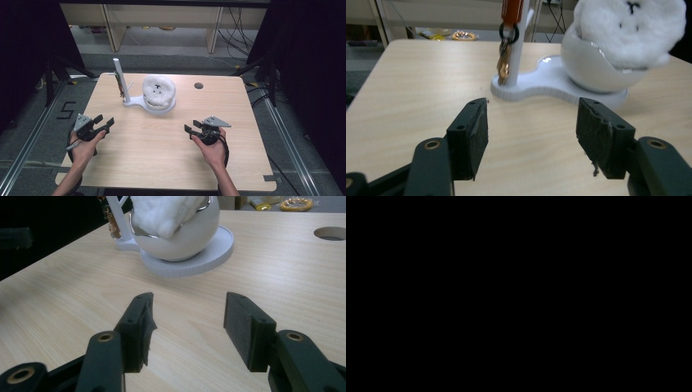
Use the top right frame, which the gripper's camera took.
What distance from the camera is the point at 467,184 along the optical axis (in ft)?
0.493

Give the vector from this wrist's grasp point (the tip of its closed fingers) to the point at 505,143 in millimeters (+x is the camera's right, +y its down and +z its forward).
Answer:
(-24, 44, 79)

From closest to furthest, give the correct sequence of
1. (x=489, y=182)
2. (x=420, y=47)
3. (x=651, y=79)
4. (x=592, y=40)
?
(x=489, y=182), (x=592, y=40), (x=420, y=47), (x=651, y=79)

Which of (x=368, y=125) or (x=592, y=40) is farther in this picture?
(x=592, y=40)

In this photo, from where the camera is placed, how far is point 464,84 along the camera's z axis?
270mm

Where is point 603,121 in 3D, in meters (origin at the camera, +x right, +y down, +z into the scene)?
(0.038, 0.010, 0.078)

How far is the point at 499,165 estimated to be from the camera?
168mm

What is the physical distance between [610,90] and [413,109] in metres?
0.270

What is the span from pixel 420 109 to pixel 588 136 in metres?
0.197

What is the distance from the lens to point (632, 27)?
0.779 ft

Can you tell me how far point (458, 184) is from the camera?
148 mm

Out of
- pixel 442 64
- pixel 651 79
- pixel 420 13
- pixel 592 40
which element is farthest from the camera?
pixel 420 13

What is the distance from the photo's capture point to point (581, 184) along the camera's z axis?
166mm

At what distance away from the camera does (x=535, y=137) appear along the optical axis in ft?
0.672

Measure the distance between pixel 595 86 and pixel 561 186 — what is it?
0.515 ft

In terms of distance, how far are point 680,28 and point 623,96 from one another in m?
0.115

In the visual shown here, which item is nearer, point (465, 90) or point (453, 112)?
point (453, 112)

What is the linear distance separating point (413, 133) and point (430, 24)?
1437 millimetres

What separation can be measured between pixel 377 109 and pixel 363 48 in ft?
6.363

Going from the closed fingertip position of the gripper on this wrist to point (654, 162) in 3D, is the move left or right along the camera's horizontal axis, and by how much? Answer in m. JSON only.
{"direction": "right", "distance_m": 0.033}

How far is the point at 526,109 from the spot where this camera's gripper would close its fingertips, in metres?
0.133

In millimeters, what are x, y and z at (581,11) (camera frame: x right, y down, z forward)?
(83, -113, 229)

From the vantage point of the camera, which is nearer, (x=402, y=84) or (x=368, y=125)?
(x=368, y=125)

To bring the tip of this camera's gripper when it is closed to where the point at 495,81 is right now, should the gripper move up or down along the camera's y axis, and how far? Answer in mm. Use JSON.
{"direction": "up", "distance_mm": 31}

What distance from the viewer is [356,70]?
1330 millimetres

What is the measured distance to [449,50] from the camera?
14.37 inches

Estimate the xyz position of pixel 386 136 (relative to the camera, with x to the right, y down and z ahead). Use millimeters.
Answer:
(-131, 39, 174)
